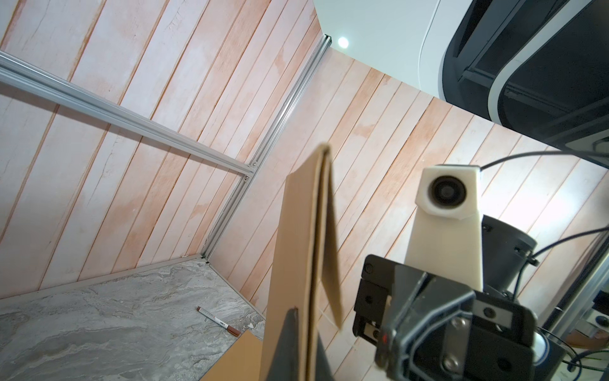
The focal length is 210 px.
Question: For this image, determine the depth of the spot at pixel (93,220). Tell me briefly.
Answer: The spot at pixel (93,220) has a depth from the camera of 18.4 inches.

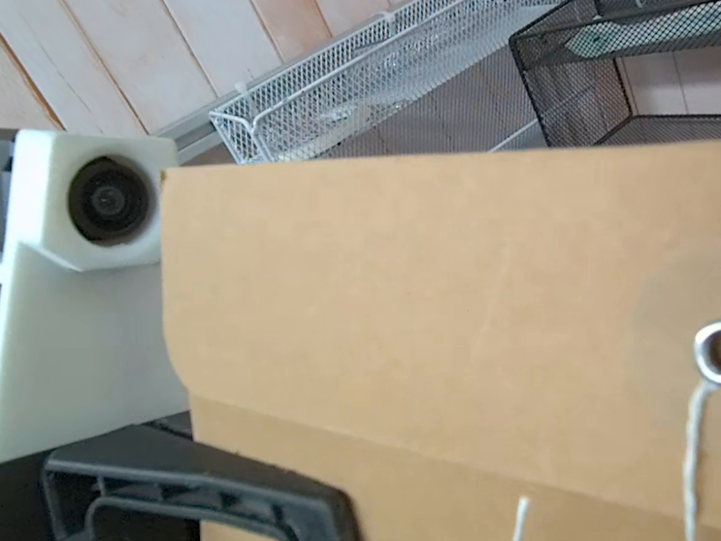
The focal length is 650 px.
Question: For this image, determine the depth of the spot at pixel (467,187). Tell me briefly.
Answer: The spot at pixel (467,187) has a depth from the camera of 3.5 inches.

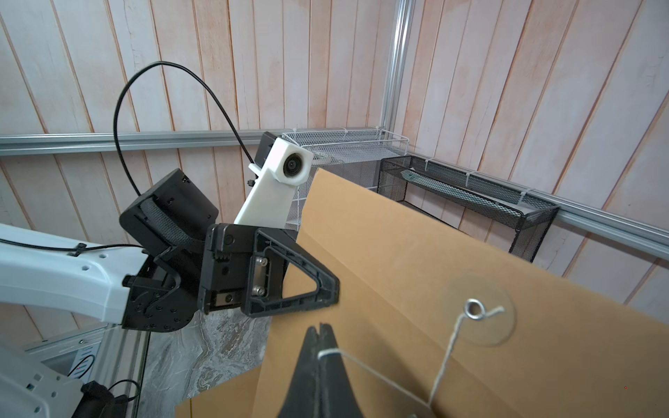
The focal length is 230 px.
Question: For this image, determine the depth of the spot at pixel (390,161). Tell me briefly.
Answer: The spot at pixel (390,161) has a depth from the camera of 24.2 inches.

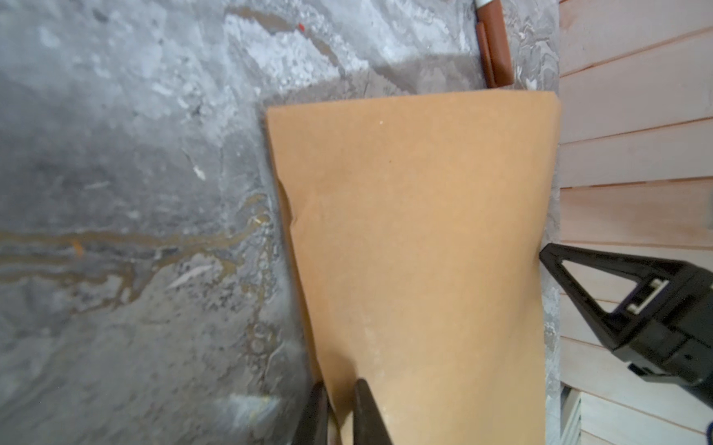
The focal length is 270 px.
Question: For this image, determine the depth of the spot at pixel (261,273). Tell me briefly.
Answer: The spot at pixel (261,273) has a depth from the camera of 3.0 inches.

